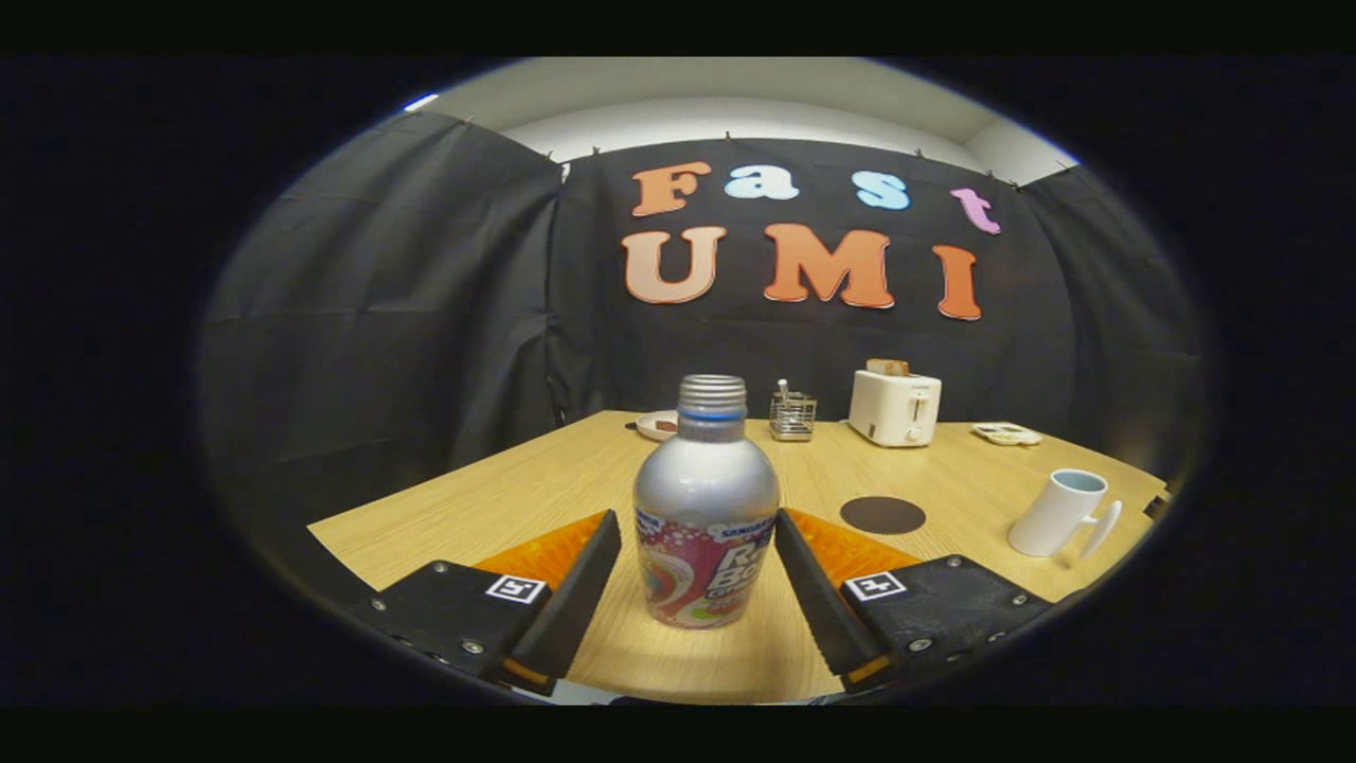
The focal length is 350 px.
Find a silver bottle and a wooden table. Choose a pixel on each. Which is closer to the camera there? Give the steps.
Silver bottle: pixel (706, 498), depth: about 12.4 cm
Wooden table: pixel (498, 488), depth: about 35.2 cm
Compare the depths: 12.4 < 35.2
Answer: silver bottle
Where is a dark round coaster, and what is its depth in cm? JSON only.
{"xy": [882, 515], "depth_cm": 30.5}
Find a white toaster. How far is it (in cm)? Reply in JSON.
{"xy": [894, 407], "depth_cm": 51.1}
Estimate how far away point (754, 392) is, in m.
0.893
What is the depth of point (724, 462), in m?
0.131
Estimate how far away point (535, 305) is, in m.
0.954
